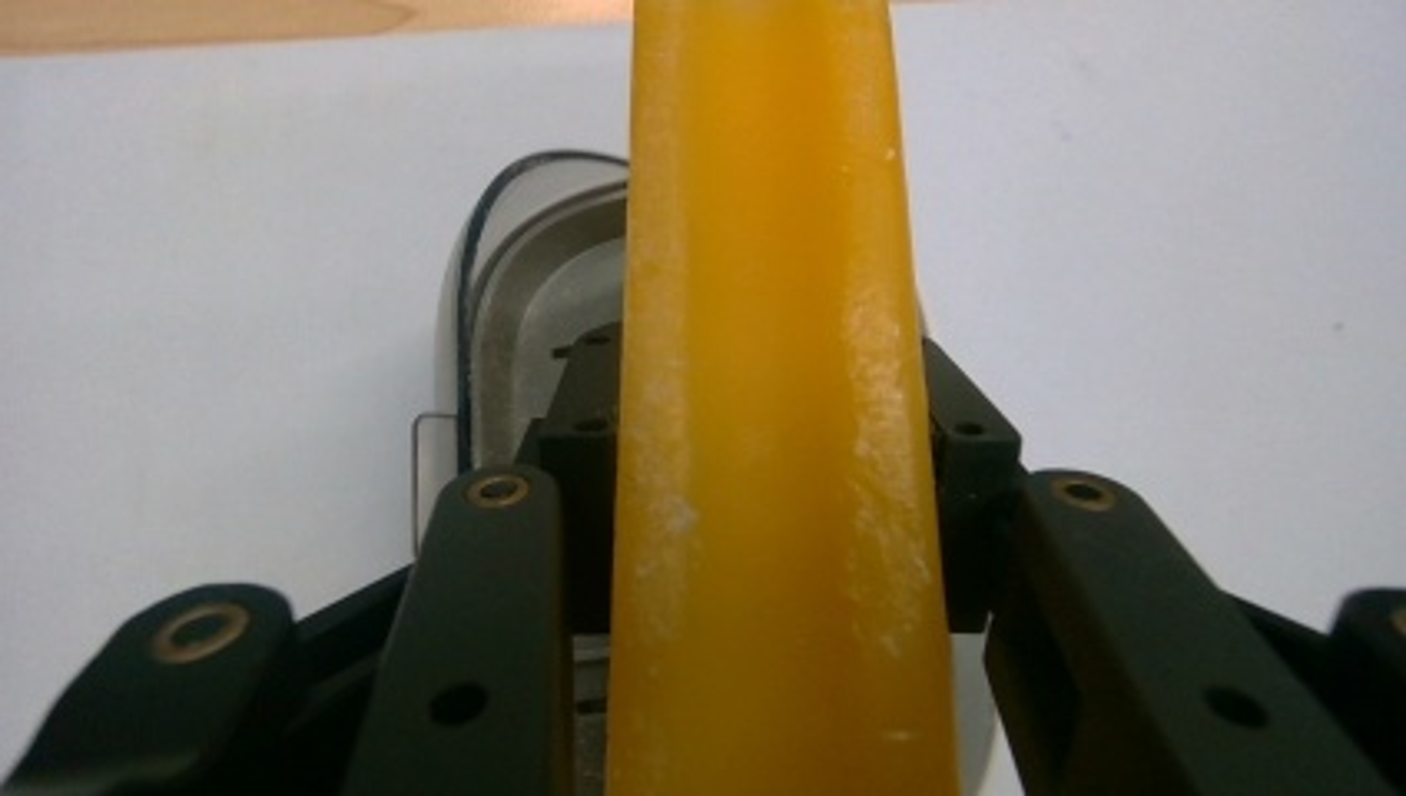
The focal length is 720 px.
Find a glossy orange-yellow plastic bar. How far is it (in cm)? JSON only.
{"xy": [777, 668], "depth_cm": 6.8}
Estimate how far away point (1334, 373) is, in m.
0.216
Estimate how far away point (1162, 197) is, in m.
0.223
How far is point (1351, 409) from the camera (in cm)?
21.3
